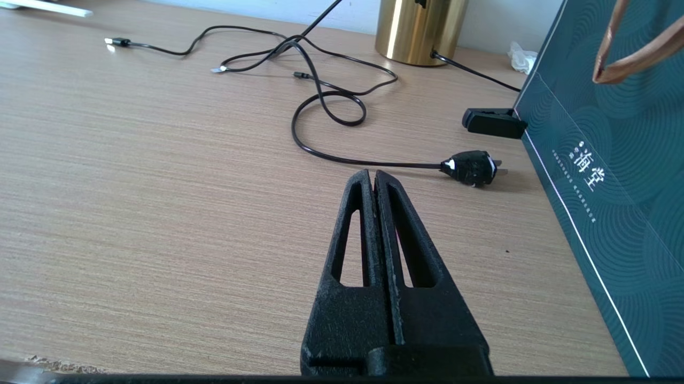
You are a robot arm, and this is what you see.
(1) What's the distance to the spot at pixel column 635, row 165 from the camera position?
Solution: About 8.7 inches.
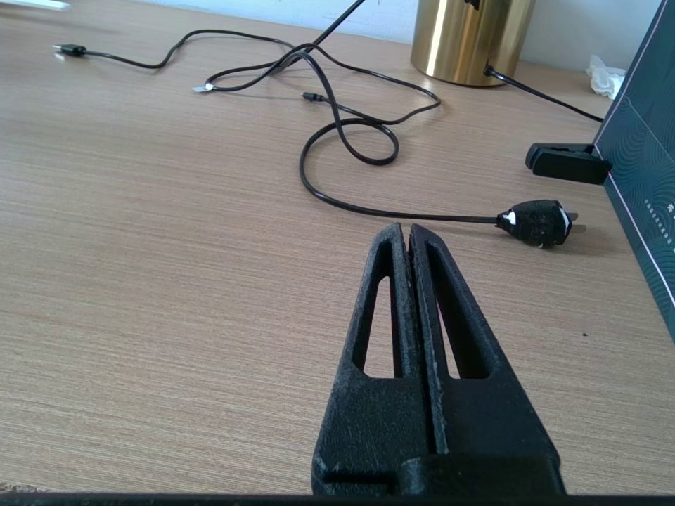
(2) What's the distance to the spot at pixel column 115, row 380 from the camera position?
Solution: About 8.3 inches.
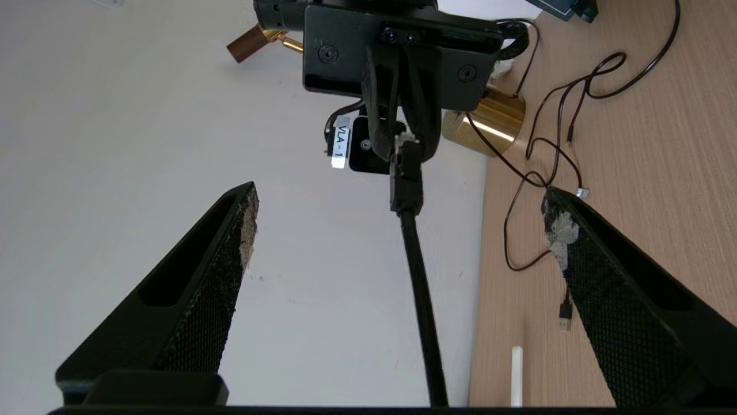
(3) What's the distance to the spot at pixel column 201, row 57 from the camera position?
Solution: About 25.7 inches.
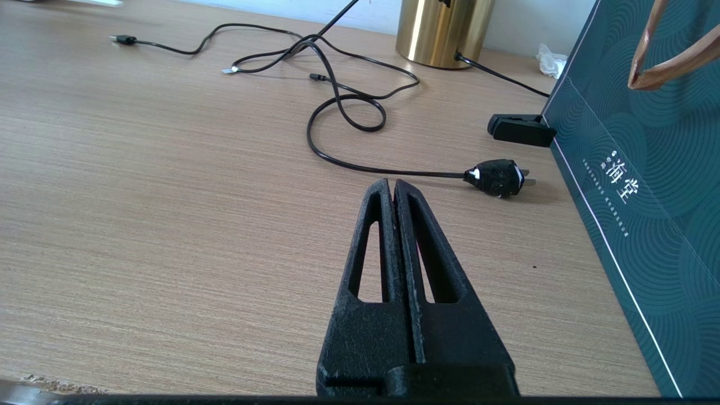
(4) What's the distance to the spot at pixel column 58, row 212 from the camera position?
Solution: About 9.6 inches.
